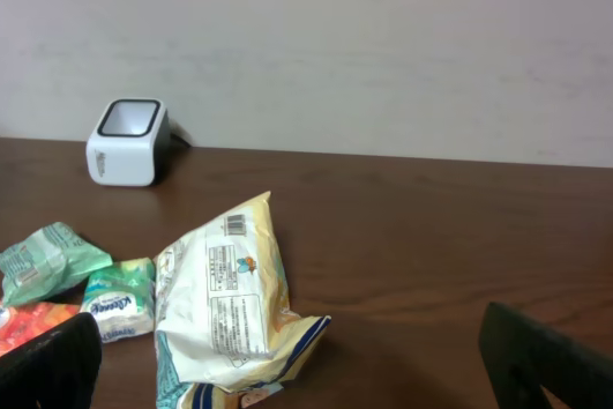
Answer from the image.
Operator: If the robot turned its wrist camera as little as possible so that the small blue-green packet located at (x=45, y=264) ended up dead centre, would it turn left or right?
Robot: left
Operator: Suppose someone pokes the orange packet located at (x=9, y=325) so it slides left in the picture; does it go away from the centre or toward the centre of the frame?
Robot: away from the centre
